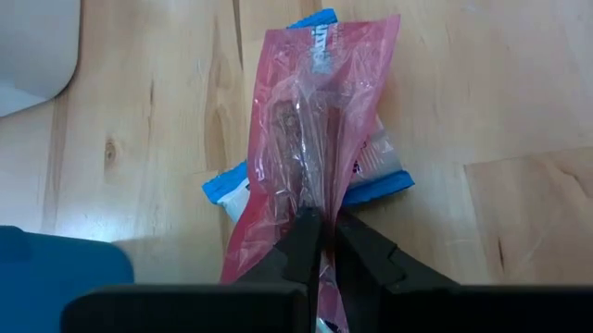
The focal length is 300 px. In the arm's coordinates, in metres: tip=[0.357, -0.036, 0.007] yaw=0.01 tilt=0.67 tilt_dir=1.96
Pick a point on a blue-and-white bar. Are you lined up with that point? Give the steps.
Blue-and-white bar: at (372, 180)
Spot straight below the gripper: (333, 224)
Offset right in the image ≈ 0.017 m
Offset up in the image ≈ 0.014 m
Image right, in the arm's axes = (cos(yaw), sin(yaw)) = (cos(0.01), sin(0.01)) = (1.000, 0.010)
Image up, in the arm's axes = (-sin(yaw), cos(yaw)) = (-0.010, 1.000)
Move = offset right × image right + offset up × image up = 0.017 × (1.000, 0.010) + 0.014 × (-0.010, 1.000) = (0.017, 0.014) m
New position = tip + move = (0.357, -0.036) + (0.017, 0.014) = (0.374, -0.022) m
Distance to move = √(0.017² + 0.014²) = 0.022 m
Lined up (within 0.02 m)? 0.022 ≥ 0.02, so no
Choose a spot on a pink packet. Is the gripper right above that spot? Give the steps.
Pink packet: at (310, 158)
Spot straight below the gripper: (333, 224)
Offset right in the image ≈ -0.003 m
Offset up in the image ≈ 0.020 m
Image right, in the arm's axes = (cos(yaw), sin(yaw)) = (cos(0.01), sin(0.01)) = (1.000, 0.010)
Image up, in the arm's axes = (-sin(yaw), cos(yaw)) = (-0.010, 1.000)
Move = offset right × image right + offset up × image up = -0.003 × (1.000, 0.010) + 0.020 × (-0.010, 1.000) = (-0.003, 0.020) m
New position = tip + move = (0.357, -0.036) + (-0.003, 0.020) = (0.354, -0.016) m
Distance to move = √((-0.003)² + 0.020²) = 0.02022 m
Lined up (within 0.02 m)? 0.02022 ≥ 0.02, so no
